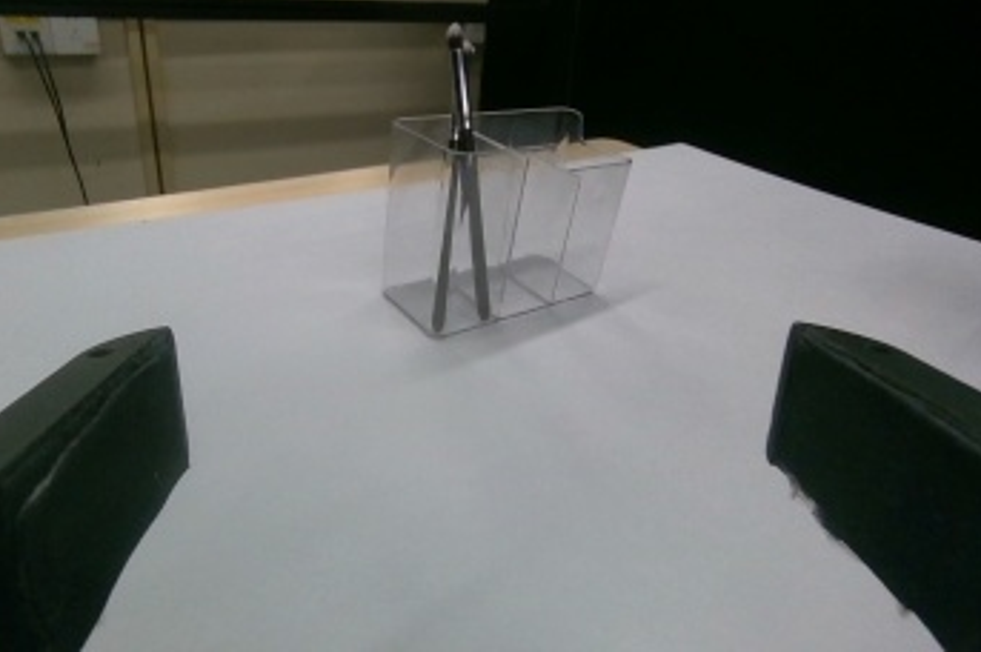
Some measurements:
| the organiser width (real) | 5.2 inches |
